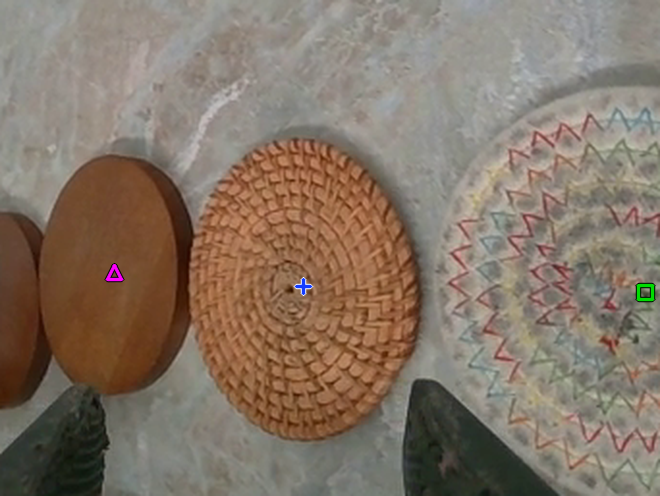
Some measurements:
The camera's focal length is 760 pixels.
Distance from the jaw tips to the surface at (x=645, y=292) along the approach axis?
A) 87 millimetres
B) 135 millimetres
A
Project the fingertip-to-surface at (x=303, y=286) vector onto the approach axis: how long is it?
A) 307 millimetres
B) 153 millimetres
B
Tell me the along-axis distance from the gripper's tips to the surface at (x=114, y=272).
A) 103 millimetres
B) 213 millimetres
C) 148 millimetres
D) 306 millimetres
B
